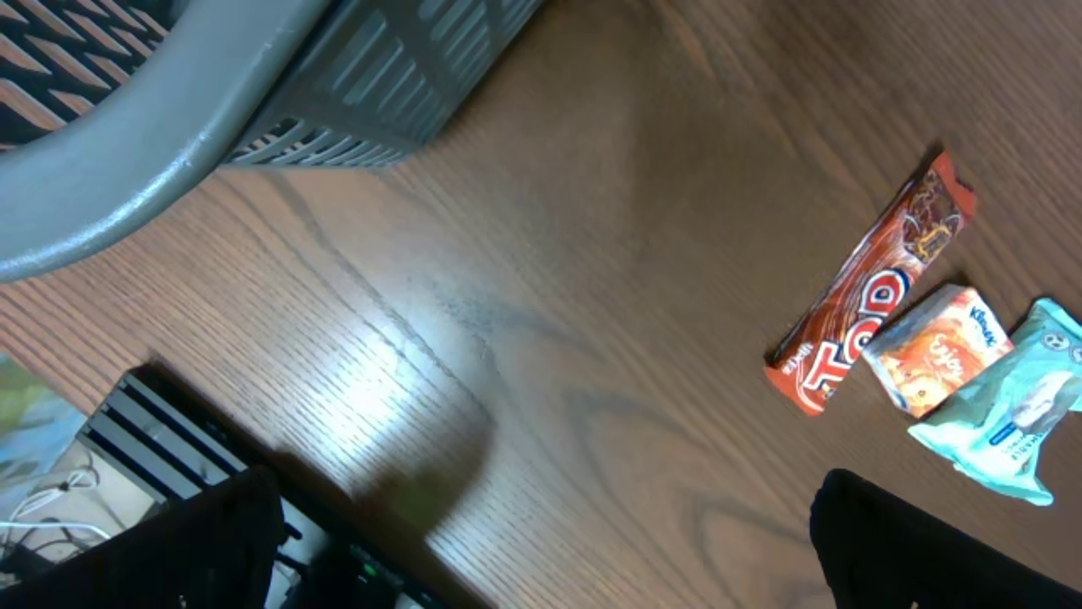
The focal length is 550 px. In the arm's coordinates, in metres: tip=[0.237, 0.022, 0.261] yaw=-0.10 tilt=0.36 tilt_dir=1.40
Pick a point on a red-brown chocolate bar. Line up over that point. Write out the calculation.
Red-brown chocolate bar: at (925, 217)
Going straight down, the gripper lands at: (532, 315)
Error right in the picture ≈ 0.242 m
Error up in the picture ≈ 0.065 m
Picture right, in the arm's axes = (cos(yaw), sin(yaw)) = (cos(-0.10), sin(-0.10)) = (0.995, -0.100)
Picture up, in the arm's axes = (-sin(yaw), cos(yaw)) = (0.100, 0.995)
Move = error right × picture right + error up × picture up = 0.242 × (0.995, -0.100) + 0.065 × (0.100, 0.995) = (0.247, 0.040) m
Target = tip + move = (0.237, 0.022) + (0.247, 0.040) = (0.484, 0.062) m
Distance to move = √(0.247² + 0.040²) = 0.250 m
Already lined up (within 0.02 m)? 0.250 ≥ 0.02, so no
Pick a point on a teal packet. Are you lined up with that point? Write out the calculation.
Teal packet: at (986, 430)
Going straight down, the gripper lands at: (532, 315)
Error right in the picture ≈ 0.281 m
Error up in the picture ≈ -0.065 m
Picture right, in the arm's axes = (cos(yaw), sin(yaw)) = (cos(-0.10), sin(-0.10)) = (0.995, -0.100)
Picture up, in the arm's axes = (-sin(yaw), cos(yaw)) = (0.100, 0.995)
Move = error right × picture right + error up × picture up = 0.281 × (0.995, -0.100) + (-0.065) × (0.100, 0.995) = (0.273, -0.093) m
Target = tip + move = (0.237, 0.022) + (0.273, -0.093) = (0.510, -0.071) m
Distance to move = √(0.273² + (-0.093)²) = 0.288 m
Lined up (within 0.02 m)? 0.288 ≥ 0.02, so no
